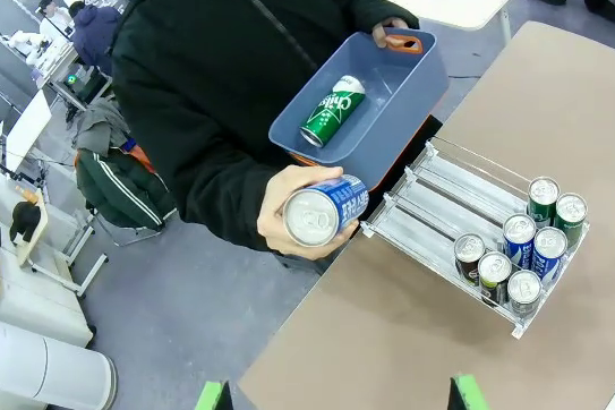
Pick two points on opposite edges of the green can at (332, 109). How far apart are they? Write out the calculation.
Actual size ~ 5.1 cm
Edge pixels: (322, 101), (345, 120)
Size in pixels = sqrt((345 - 322)**2 + (120 - 101)**2) = 30 px
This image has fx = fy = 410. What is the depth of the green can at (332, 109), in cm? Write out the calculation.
Distance from the camera = focal length * actual size / size in pixels = 410 * 5.1 / 30 = 69.7 cm
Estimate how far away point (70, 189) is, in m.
3.312
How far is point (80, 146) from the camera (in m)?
1.782
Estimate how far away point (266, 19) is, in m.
0.617
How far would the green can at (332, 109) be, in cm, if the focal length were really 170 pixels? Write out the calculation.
Distance from the camera = focal length * actual size / size in pixels = 170 * 5.1 / 30 = 28.9 cm
